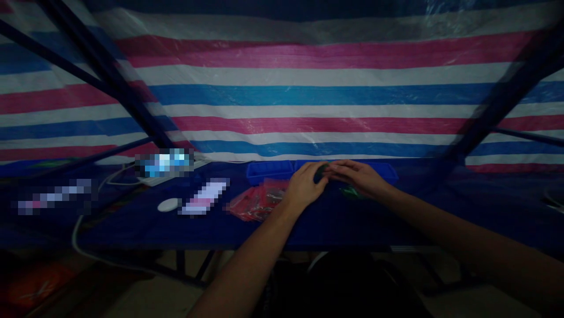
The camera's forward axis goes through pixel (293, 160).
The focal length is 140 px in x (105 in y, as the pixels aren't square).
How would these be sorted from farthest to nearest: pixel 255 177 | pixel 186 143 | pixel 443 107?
pixel 186 143, pixel 443 107, pixel 255 177

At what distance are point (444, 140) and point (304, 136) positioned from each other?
1.823ft

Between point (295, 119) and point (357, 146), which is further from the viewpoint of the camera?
point (357, 146)

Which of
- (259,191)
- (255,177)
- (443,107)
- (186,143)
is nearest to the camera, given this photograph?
(259,191)

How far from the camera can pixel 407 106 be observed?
516mm

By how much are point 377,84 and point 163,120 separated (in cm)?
78.6

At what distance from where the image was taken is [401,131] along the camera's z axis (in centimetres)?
57.2

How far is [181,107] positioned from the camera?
0.516 metres

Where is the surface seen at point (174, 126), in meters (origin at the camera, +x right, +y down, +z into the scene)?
(-0.471, -0.180, 0.567)

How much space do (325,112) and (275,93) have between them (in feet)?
0.650

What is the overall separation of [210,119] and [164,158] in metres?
0.243

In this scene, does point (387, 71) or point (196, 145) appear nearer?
point (387, 71)

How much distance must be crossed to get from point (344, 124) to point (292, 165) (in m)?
0.298

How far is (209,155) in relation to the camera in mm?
677

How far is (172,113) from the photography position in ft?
1.751

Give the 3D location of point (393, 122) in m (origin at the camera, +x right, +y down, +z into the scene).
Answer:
(0.384, -0.197, 0.553)

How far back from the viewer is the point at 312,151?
622mm

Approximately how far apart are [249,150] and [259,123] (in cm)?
17.4

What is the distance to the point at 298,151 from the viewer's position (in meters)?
0.631

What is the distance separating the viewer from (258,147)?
0.614 meters

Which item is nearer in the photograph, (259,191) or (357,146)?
(259,191)

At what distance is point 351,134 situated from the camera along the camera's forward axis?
598 mm

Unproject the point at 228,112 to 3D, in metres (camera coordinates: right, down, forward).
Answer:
(-0.240, -0.230, 0.521)
